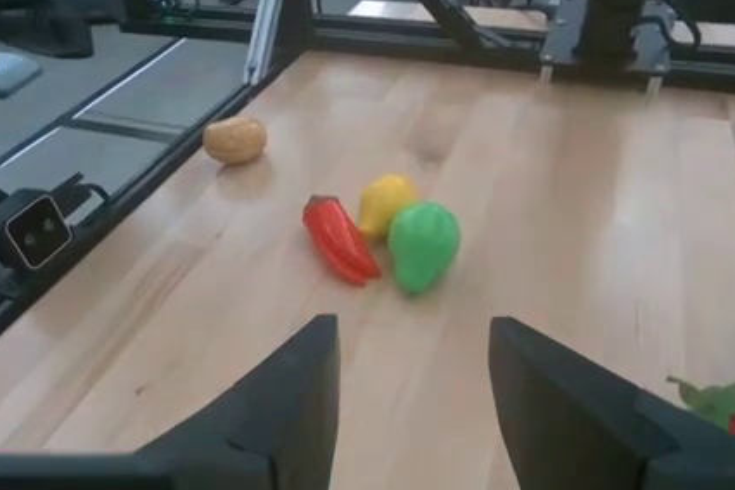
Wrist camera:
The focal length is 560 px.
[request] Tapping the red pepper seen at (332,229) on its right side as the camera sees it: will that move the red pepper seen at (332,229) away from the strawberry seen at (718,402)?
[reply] yes
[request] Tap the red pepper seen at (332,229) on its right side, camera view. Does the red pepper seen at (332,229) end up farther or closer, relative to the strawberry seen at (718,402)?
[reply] farther
